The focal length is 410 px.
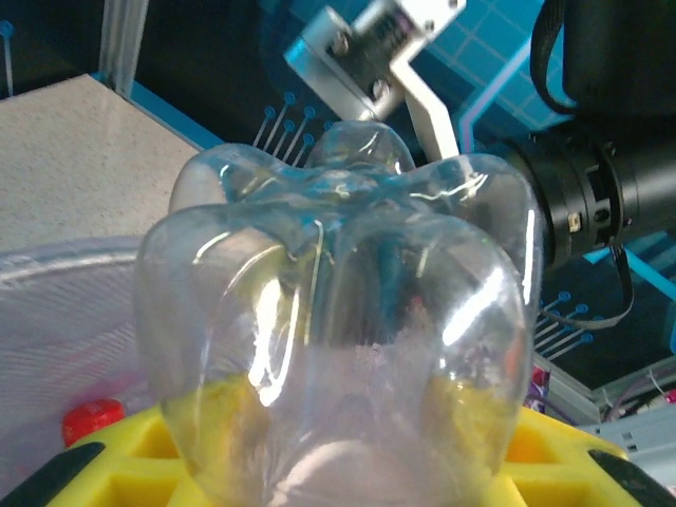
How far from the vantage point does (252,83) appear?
0.623 m

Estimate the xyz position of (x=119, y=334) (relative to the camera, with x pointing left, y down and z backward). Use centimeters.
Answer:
(10.6, 4.0, -19.8)

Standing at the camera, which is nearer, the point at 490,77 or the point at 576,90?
the point at 576,90

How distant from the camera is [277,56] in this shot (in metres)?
0.588

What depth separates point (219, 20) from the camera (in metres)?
0.583

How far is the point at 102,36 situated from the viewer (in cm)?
61.4

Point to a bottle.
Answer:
(338, 317)

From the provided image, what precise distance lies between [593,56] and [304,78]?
9.4cm

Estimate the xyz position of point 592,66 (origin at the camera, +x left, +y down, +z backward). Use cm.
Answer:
(-8.3, -6.1, -13.2)

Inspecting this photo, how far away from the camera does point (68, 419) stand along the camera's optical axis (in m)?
0.218

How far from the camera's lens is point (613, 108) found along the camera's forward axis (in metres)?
0.136

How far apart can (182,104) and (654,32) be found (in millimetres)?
696

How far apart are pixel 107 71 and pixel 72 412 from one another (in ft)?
2.011

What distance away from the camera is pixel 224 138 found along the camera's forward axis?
27.53 inches

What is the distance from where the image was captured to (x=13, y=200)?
0.446 m

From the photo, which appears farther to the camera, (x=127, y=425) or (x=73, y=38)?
(x=73, y=38)

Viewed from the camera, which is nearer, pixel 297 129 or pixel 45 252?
pixel 45 252

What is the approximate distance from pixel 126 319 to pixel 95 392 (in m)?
0.065
